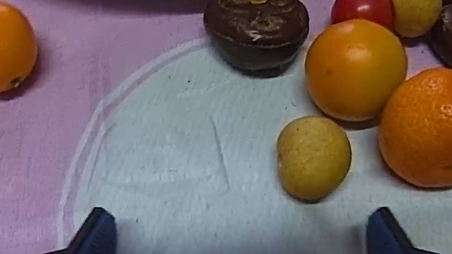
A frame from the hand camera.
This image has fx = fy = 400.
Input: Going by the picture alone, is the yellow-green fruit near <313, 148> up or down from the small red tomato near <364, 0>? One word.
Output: Down
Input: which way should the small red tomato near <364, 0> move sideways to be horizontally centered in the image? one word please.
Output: Left
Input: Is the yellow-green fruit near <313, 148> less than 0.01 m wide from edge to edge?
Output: Nope
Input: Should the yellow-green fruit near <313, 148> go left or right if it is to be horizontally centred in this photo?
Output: Left
